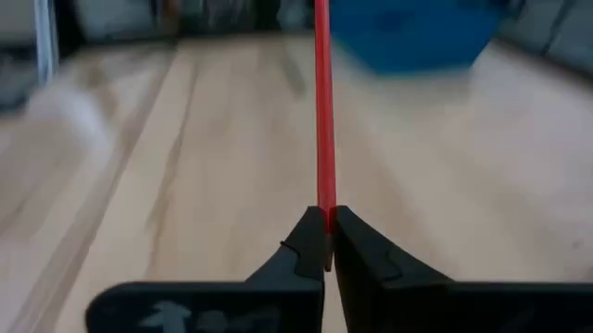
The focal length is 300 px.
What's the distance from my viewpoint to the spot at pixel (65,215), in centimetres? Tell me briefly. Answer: The distance from the camera to the spot at pixel (65,215) is 23.4cm.
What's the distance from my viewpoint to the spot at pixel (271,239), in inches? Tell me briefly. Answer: The camera sees the spot at pixel (271,239) at a depth of 8.3in.
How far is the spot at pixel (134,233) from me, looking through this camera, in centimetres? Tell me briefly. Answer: Measured from the camera, the spot at pixel (134,233) is 21.8cm away.
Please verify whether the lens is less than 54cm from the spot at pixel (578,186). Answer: yes
